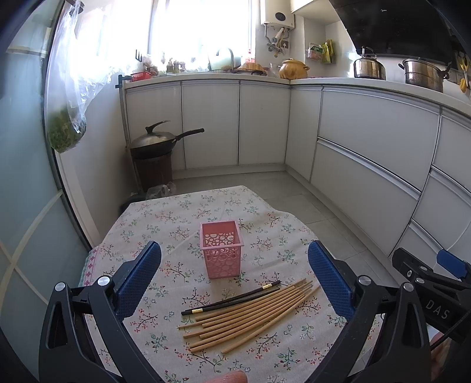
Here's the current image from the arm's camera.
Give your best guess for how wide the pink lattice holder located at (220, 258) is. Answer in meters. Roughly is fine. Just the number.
0.07
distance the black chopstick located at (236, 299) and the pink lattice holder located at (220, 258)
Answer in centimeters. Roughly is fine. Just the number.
9
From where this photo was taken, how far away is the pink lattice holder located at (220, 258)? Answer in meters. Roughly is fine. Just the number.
0.32
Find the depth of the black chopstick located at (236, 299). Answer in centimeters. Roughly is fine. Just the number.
31
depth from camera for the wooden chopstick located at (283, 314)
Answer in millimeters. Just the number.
269
